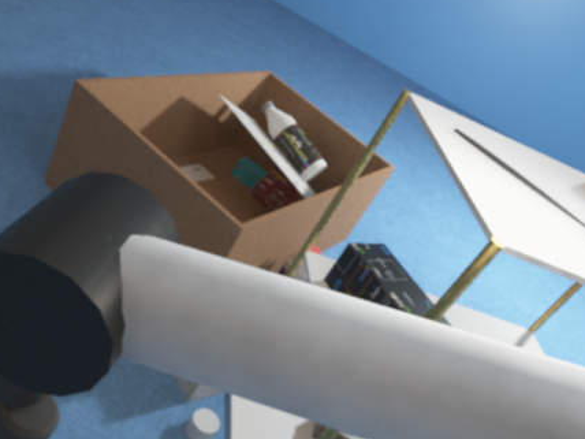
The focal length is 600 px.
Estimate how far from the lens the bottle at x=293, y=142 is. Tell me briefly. It's about 137.3 centimeters away.
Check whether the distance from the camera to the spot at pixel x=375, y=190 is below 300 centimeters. yes
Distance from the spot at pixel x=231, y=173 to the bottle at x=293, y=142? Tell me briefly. That's roughly 18.1 centimeters.
